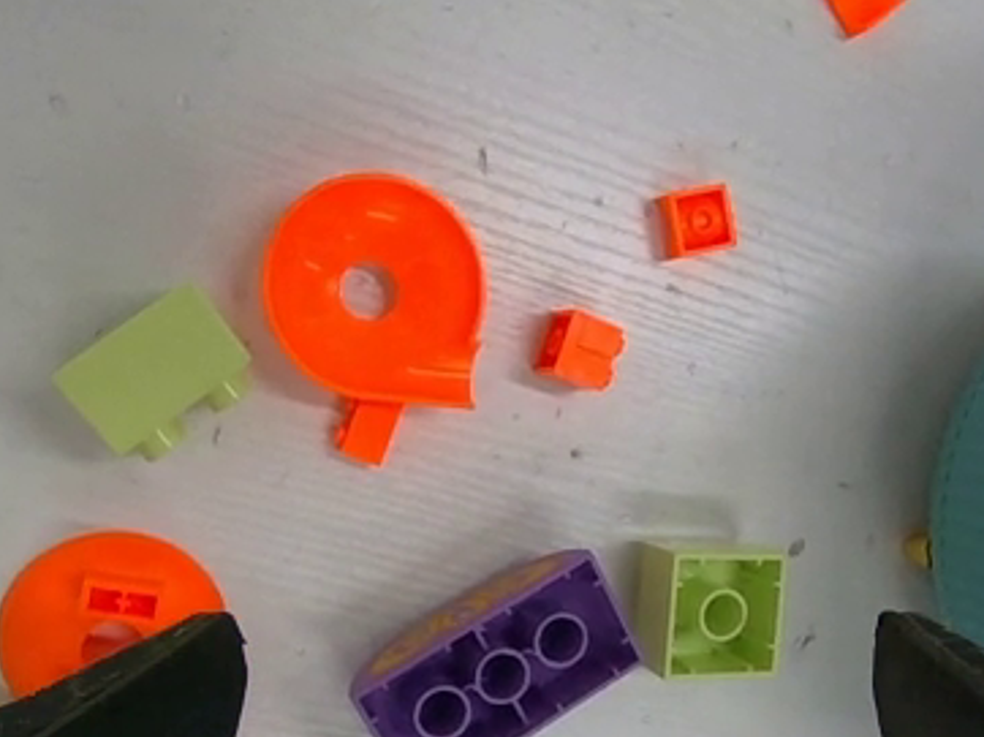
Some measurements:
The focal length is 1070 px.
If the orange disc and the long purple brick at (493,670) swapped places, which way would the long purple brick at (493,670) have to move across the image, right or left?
left
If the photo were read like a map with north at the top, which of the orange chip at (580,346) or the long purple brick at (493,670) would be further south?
the long purple brick
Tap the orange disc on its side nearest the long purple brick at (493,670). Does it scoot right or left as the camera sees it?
left
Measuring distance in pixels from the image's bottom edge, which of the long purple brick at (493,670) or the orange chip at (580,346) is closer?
the long purple brick
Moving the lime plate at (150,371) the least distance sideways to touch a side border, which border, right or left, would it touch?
left
